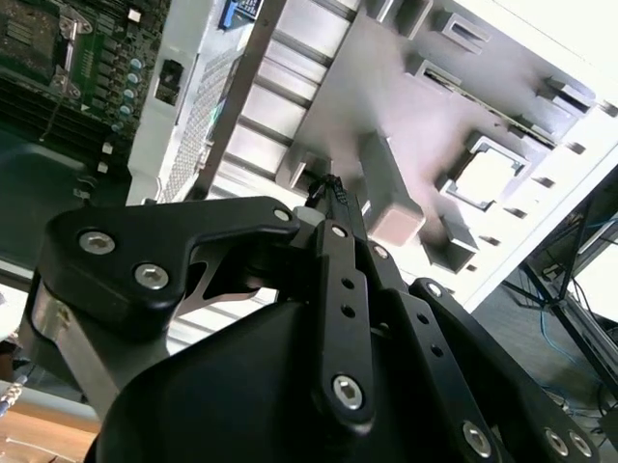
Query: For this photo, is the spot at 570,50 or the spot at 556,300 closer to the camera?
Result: spot at 570,50
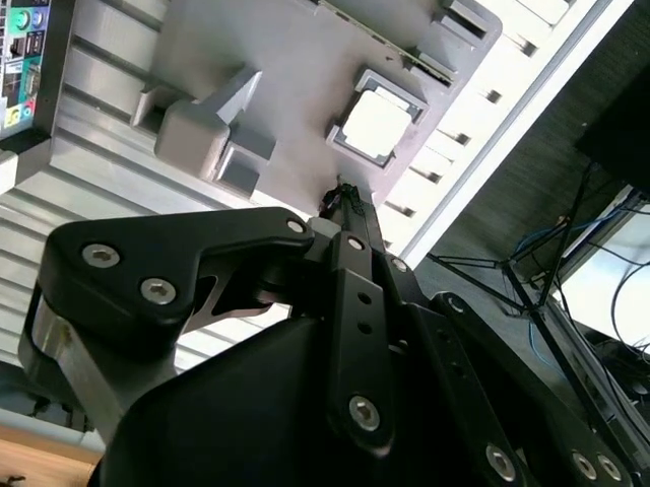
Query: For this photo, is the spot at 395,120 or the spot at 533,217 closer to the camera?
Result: spot at 395,120
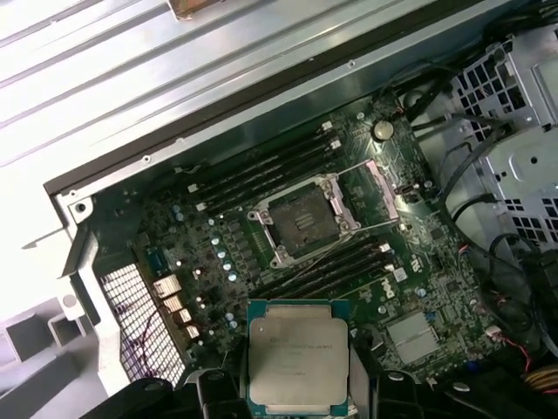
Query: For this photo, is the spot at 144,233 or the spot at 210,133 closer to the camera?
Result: spot at 210,133
